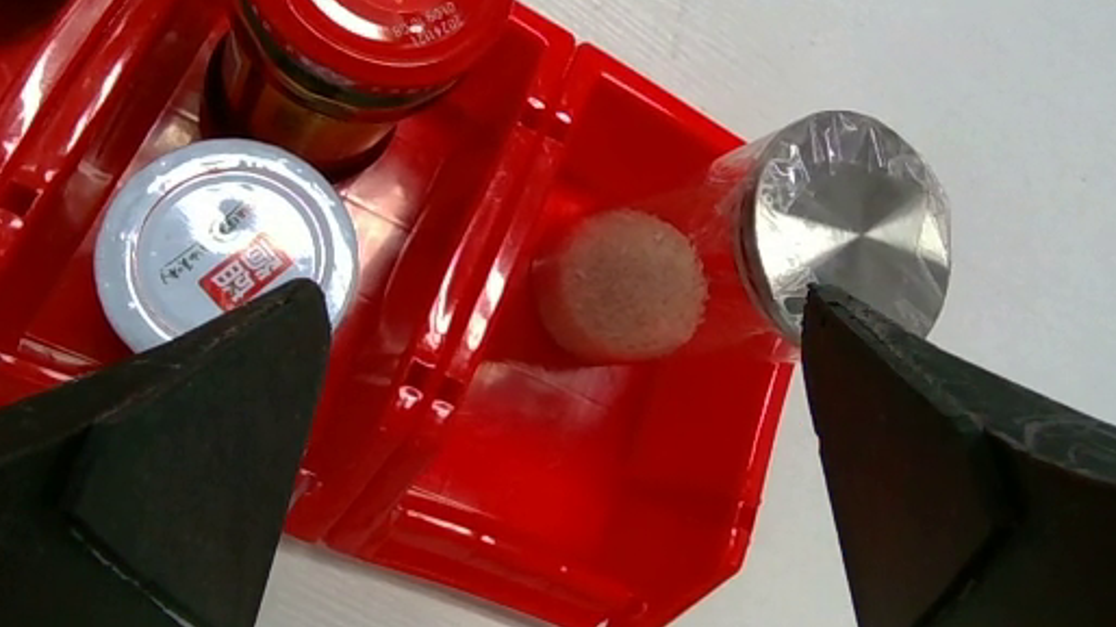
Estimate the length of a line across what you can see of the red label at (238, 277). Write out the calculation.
Real size ≈ 2.0 cm
Opposite edges: (210, 299), (278, 248)
Apparent size = √((278 − 210)² + (299 − 248)²) = 85 px
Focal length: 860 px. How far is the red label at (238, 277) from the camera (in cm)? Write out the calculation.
Depth = focal length × real size / apparent size = 860 × 2.0 / 85 = 20.2 cm
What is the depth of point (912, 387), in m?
0.096
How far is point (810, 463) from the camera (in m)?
0.393
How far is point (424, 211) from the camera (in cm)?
31.4
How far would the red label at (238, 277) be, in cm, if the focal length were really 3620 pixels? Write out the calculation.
Depth = focal length × real size / apparent size = 3620 × 2.0 / 85 = 85.2 cm
